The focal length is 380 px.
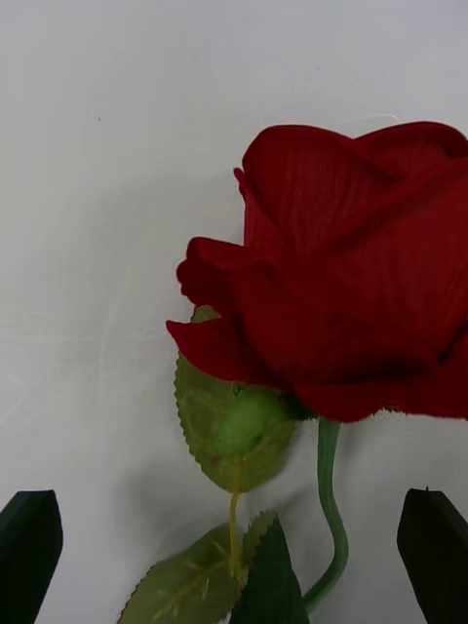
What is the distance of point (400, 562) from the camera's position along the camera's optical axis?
13.3cm

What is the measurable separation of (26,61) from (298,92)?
0.339 ft

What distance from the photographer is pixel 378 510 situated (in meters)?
0.134

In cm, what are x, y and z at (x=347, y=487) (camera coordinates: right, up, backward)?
(4.1, -6.2, -13.4)

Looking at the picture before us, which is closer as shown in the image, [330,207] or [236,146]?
[330,207]

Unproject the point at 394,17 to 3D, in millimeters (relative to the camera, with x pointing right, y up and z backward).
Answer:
(61, 110, -141)

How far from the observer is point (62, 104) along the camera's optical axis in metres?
0.142

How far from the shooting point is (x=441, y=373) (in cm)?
7.1

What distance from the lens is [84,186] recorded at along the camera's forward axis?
5.55 inches

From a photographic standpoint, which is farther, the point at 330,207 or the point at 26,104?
the point at 26,104

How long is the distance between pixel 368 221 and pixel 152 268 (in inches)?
3.43

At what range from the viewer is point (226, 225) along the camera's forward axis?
0.456 feet

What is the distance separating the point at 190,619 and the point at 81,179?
162mm

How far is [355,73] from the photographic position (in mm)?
140

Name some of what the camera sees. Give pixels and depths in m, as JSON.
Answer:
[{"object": "rose", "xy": [341, 283], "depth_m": 0.072}]

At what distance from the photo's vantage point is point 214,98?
0.463ft

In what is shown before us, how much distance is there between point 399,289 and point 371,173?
0.023 meters
